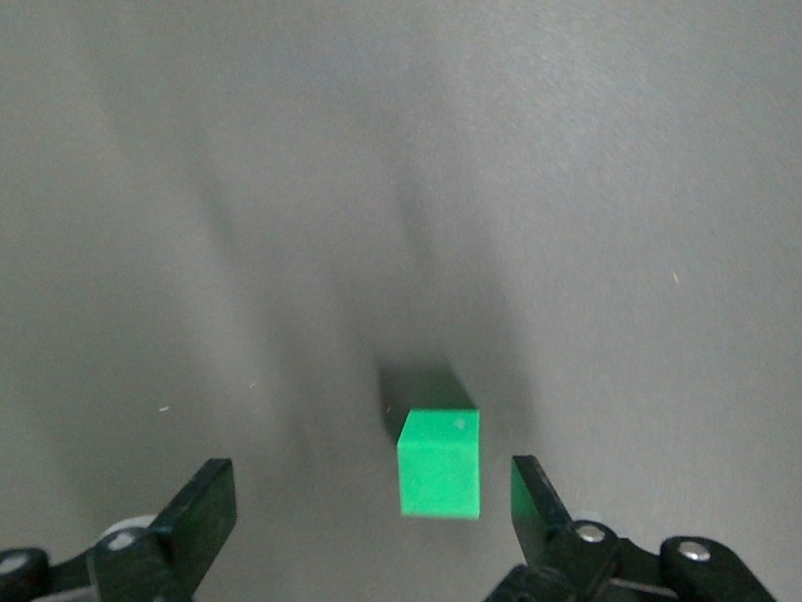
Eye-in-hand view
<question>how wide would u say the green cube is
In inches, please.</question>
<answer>1.4 inches.</answer>
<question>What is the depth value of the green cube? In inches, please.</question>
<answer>8.2 inches.</answer>
